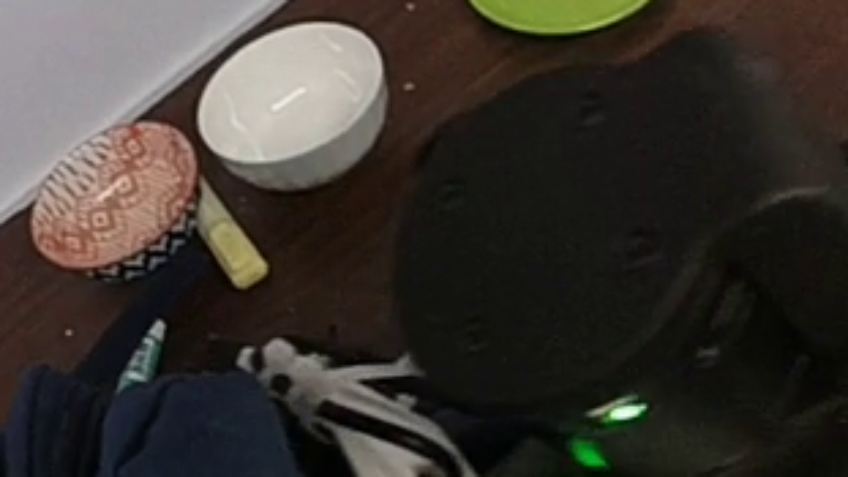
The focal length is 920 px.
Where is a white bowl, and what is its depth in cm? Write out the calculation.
Position in the image: (290, 110)
Opposite edges: (226, 167), (373, 42)
Apparent span = sqrt((373 - 226)**2 + (167 - 42)**2) = 193 px
Physical span ~ 12.0 cm
Depth = focal length * physical span / apparent span = 920 * 12.0 / 193 = 57.2 cm
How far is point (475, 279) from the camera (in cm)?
13.5
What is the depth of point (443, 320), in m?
0.136
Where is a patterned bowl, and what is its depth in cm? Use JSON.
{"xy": [115, 211], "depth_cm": 61.6}
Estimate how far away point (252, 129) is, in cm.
57.1
